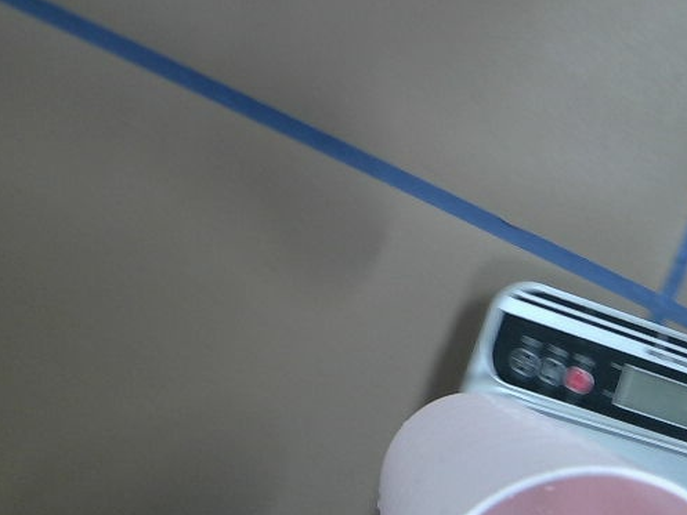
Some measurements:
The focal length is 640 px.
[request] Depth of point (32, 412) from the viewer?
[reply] 30.4 cm
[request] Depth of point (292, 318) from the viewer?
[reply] 31.9 cm
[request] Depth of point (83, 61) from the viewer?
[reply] 30.2 cm
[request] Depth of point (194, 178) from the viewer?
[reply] 31.1 cm
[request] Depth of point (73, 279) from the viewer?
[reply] 30.5 cm
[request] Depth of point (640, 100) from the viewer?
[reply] 33.9 cm
